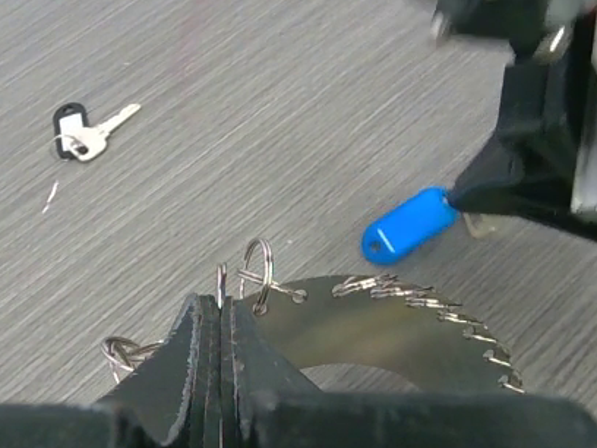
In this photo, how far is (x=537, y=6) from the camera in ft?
0.358

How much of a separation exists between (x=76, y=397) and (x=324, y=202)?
0.155m

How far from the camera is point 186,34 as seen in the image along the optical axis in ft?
1.277

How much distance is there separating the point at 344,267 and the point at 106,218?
0.134 m

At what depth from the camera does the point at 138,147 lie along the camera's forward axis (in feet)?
1.106

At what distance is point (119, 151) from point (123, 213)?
4.7cm

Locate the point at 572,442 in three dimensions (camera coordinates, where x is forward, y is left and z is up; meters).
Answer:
(0.035, -0.016, -0.013)

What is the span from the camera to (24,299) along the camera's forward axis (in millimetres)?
287

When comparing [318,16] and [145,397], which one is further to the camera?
[318,16]

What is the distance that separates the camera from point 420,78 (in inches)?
13.46

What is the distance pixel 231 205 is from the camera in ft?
1.006

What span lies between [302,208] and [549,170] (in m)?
0.145

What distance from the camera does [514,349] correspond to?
25.1 centimetres

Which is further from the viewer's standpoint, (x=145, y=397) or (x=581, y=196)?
(x=581, y=196)

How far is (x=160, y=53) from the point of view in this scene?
38.2cm

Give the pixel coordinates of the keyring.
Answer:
(408, 224)

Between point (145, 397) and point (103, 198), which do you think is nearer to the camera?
point (145, 397)

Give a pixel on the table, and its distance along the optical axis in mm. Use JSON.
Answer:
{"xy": [91, 132], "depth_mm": 344}

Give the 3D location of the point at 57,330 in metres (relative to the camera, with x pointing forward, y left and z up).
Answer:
(0.276, 0.121, -0.053)
